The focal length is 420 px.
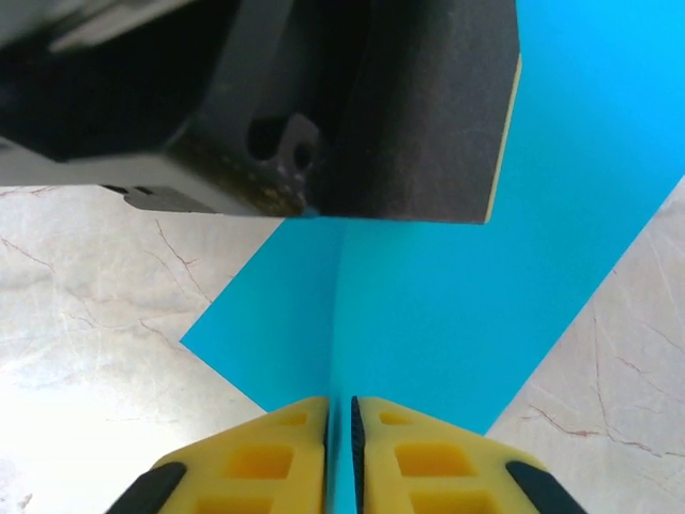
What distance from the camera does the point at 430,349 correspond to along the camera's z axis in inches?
5.61

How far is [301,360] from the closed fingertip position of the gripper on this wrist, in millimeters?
45

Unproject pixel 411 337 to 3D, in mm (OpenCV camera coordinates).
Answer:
(25, 27, 142)

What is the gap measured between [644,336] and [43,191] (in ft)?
0.698

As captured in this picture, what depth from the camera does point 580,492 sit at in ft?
0.489

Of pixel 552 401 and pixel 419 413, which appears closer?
pixel 419 413

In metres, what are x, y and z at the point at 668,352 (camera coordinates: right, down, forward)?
(0.126, 0.036, 0.158)

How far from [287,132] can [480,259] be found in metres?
0.121

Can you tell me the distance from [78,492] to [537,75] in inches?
8.09

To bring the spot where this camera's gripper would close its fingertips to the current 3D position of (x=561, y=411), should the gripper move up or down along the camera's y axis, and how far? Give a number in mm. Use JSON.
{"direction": "down", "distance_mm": 20}

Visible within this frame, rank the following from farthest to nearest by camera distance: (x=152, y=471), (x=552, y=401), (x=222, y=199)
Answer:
(x=552, y=401), (x=152, y=471), (x=222, y=199)

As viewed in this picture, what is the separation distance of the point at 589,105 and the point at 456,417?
125 mm

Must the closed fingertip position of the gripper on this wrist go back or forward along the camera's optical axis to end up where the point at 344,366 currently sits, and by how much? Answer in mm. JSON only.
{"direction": "forward", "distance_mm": 45}

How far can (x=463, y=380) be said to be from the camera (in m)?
0.143

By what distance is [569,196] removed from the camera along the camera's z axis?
0.154 m

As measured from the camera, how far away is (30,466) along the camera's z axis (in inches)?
4.75

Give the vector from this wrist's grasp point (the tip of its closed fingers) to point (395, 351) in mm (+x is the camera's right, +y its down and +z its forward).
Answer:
(18, -4, 48)

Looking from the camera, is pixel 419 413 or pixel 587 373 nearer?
pixel 419 413

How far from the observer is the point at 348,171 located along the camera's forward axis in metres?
0.048

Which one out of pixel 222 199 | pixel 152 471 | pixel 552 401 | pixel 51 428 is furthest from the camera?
pixel 552 401

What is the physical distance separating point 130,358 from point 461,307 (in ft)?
0.355

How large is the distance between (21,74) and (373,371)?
0.121 meters

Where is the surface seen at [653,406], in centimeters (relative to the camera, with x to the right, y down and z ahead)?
(11.8, 5.5, 15.6)

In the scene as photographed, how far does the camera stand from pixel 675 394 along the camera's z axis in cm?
15.8

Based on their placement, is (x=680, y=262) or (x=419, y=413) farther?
(x=680, y=262)

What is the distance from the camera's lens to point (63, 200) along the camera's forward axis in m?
0.126

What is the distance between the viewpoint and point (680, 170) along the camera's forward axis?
163 mm
